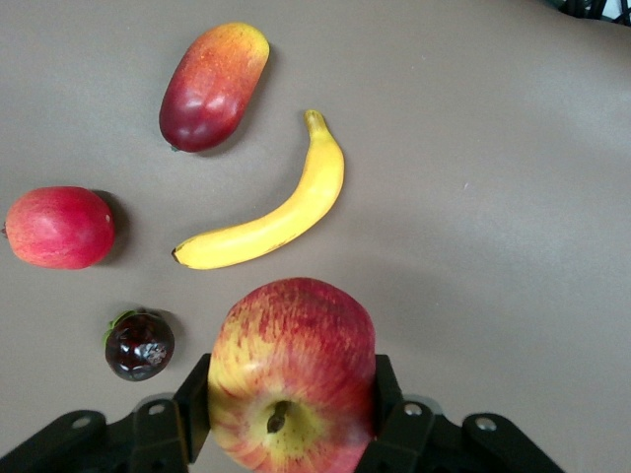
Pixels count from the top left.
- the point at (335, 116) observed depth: 14 in
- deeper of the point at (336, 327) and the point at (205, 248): The point at (205, 248)
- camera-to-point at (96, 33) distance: 14 in
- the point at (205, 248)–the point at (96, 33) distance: 9 in
